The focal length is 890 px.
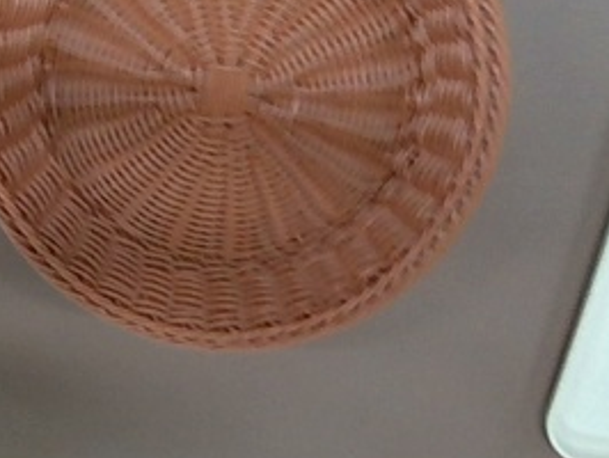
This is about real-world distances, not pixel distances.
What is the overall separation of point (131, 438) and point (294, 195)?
208 mm

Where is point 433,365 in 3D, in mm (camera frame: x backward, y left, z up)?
(-605, -81, -89)

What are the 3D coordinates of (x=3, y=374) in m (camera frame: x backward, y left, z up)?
(-0.578, 0.203, -0.099)

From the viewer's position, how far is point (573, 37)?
542mm

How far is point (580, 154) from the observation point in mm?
567

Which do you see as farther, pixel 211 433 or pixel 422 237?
pixel 211 433

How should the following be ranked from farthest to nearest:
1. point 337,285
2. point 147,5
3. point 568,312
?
point 568,312 > point 337,285 > point 147,5

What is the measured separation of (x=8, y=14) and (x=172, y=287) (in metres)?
0.188

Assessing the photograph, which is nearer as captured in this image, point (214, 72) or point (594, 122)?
point (214, 72)

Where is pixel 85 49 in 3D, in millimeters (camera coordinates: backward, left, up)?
(-501, 127, 105)

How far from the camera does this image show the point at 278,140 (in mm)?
530

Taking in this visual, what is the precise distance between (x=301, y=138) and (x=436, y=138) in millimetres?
76

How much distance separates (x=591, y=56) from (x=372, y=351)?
22.2 centimetres

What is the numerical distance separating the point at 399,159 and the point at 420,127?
22 millimetres

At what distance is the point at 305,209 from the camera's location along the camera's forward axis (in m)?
0.546

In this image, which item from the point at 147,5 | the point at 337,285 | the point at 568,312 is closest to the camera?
the point at 147,5

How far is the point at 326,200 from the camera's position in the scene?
1.790 ft

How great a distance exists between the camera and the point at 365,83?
524 mm

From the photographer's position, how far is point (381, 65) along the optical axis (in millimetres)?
522

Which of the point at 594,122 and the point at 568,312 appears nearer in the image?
the point at 594,122

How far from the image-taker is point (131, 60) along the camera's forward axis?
506 millimetres

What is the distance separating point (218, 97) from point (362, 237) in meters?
0.119

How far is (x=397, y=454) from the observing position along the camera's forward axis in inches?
24.61
